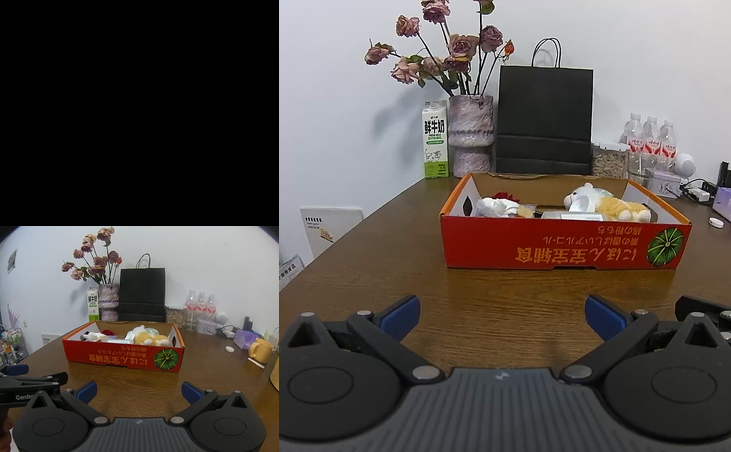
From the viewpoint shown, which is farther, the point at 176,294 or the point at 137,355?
the point at 176,294

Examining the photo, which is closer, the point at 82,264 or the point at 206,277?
the point at 206,277

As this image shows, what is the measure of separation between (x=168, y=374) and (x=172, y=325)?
9.66 inches

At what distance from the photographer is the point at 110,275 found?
686 mm

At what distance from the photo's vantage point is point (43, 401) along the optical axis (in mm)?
64

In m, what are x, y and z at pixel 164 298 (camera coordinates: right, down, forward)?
(0.128, -0.278, 0.631)

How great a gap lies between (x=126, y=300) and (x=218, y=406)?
706 millimetres

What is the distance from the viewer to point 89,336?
0.379 metres

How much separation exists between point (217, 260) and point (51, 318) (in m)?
1.416

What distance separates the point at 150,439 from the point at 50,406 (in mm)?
58

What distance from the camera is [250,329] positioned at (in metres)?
0.606

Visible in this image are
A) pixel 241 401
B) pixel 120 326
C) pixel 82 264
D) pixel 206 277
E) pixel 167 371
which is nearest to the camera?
pixel 241 401

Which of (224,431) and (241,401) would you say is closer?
(224,431)

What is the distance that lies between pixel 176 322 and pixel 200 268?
15.12 inches

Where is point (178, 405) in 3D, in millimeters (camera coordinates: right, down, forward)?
(74, 103, 225)

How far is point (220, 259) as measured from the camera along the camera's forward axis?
0.525 m

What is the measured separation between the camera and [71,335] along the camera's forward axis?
36.4 centimetres

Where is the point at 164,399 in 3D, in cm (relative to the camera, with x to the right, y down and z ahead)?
(4.8, 9.4, 24.2)

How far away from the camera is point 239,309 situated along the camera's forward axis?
63.1 cm

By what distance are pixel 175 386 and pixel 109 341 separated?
19.4 centimetres

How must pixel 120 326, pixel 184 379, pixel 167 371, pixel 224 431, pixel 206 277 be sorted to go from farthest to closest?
pixel 206 277 > pixel 120 326 > pixel 167 371 > pixel 184 379 > pixel 224 431

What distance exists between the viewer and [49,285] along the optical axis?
857 millimetres

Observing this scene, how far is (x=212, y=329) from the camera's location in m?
0.614
